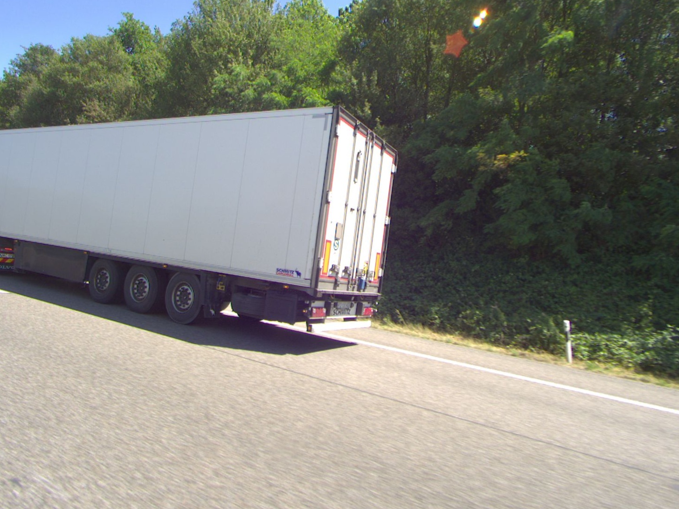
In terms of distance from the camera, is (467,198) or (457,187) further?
(457,187)

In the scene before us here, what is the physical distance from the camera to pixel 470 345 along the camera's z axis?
39.2 ft

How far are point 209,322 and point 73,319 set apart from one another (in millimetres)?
2344

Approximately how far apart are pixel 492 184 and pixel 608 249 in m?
4.45

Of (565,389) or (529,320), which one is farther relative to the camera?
(529,320)

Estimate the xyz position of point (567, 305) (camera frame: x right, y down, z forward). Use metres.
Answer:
(6.96, 1.50, 14.38)

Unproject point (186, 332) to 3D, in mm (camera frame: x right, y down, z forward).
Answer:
(-2783, 1354, 8206)

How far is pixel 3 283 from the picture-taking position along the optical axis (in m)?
11.6

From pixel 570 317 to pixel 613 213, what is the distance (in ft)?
14.7

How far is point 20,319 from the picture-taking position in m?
7.27

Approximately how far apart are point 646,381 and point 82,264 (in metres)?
12.7

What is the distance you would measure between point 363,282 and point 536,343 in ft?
25.4

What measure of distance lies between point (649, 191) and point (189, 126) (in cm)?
1382

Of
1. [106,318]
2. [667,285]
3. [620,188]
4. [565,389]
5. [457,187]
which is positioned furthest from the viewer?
[457,187]

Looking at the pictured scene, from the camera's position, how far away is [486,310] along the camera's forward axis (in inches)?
562

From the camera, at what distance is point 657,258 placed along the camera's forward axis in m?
14.4

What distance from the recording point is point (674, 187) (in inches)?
579

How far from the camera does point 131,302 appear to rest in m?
9.55

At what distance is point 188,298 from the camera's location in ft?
29.0

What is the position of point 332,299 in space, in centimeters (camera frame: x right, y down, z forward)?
(-13, 75, 783)

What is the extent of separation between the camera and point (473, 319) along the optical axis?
1374cm

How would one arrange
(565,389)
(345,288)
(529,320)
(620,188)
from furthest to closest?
1. (620,188)
2. (529,320)
3. (565,389)
4. (345,288)

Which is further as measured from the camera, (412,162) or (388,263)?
(412,162)
